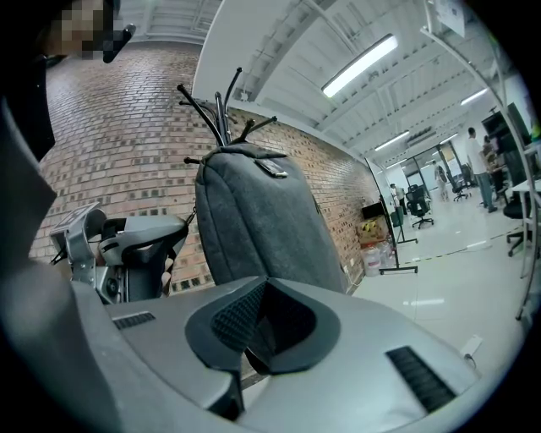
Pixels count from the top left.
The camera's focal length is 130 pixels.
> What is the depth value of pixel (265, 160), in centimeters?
~25.7 cm.
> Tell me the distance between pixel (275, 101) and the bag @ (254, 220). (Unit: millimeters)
~2015 mm.
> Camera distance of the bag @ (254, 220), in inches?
~6.1 in.
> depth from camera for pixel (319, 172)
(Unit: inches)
~59.9 in.
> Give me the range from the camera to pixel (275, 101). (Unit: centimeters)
~142.4 cm.
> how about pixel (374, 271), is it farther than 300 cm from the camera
Nope.
